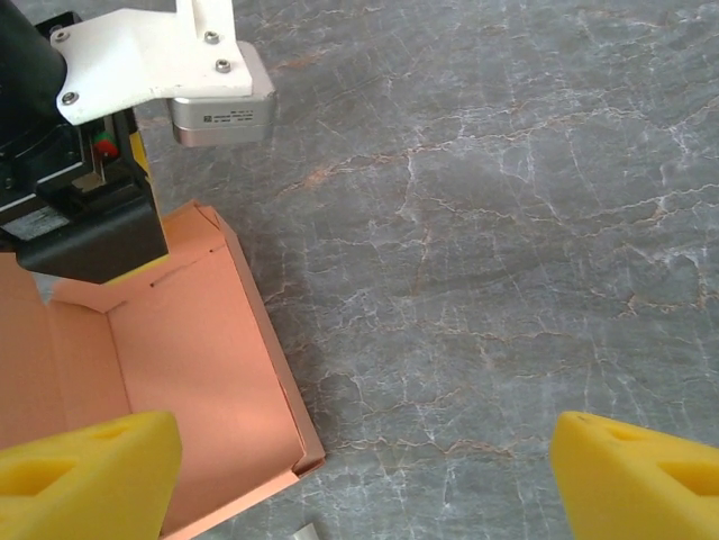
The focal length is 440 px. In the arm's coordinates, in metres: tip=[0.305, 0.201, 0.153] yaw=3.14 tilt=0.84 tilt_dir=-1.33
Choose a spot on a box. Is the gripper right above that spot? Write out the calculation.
Box: pixel (178, 338)
Where the gripper would land: (436, 430)
Error right in the image ≈ -0.153 m
Error up in the image ≈ 0.053 m
Image right, in the arm's axes = (cos(yaw), sin(yaw)) = (cos(3.14), sin(3.14)) = (-1.000, 0.002)
Image up, in the arm's axes = (-sin(yaw), cos(yaw)) = (-0.002, -1.000)
Move = error right × image right + error up × image up = -0.153 × (-1.000, 0.002) + 0.053 × (-0.002, -1.000) = (0.153, -0.053) m
New position = tip + move = (0.305, 0.201) + (0.153, -0.053) = (0.458, 0.148) m
Distance to move = √(0.153² + (-0.053)²) = 0.162 m
Lined up (within 0.02 m)? 0.162 ≥ 0.02, so no
